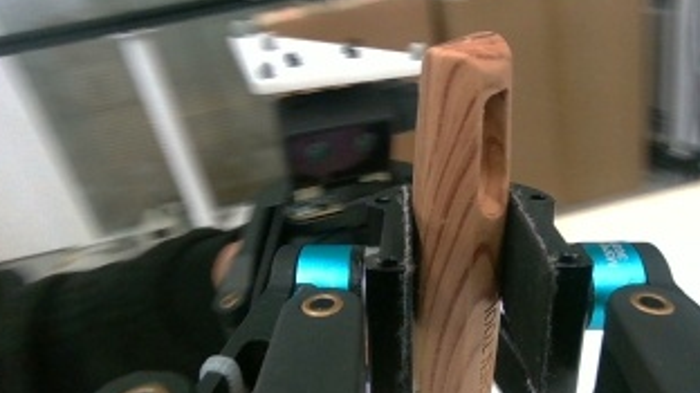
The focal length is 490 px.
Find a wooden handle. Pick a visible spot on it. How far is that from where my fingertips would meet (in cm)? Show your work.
Where the fingertips would meet: at (445, 236), depth ≈ 11.2 cm
Wooden handle: at (461, 167), depth ≈ 8.5 cm
Ahead = object depth − fingertip depth = 8.5 − 11.2 = -2.7 cm
Right of the fingertips ≈ 0.1 cm
Down from the fingertips ≈ -1.4 cm
Straight-line distance = √(ahead² + right² + down²) = √((-2.7)² + 0.1² + (-1.4)²) = 3.0 cm
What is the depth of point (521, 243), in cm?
8.6
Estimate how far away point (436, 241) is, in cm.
8.9
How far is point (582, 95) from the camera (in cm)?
189.4
